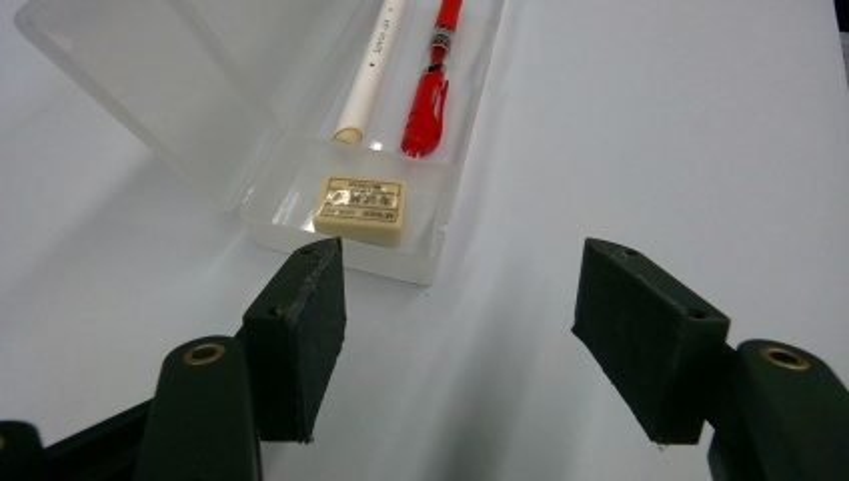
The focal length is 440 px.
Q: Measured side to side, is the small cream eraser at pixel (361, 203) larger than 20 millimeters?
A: Yes
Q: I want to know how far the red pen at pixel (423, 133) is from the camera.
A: 18.8 centimeters
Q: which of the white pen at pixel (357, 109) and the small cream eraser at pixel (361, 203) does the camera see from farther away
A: The white pen
